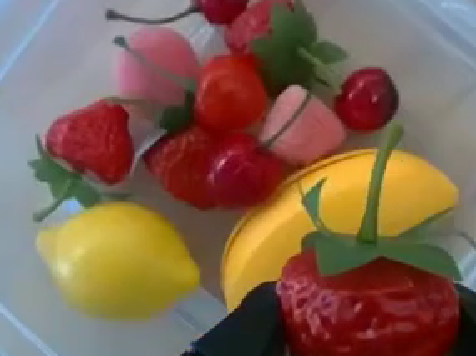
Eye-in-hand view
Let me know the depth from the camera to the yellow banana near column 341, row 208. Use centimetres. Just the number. 18.4
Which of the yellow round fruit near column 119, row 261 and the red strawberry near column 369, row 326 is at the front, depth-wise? red strawberry
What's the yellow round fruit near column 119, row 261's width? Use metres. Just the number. 0.047
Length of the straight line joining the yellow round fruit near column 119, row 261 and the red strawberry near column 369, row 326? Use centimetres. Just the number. 13.4
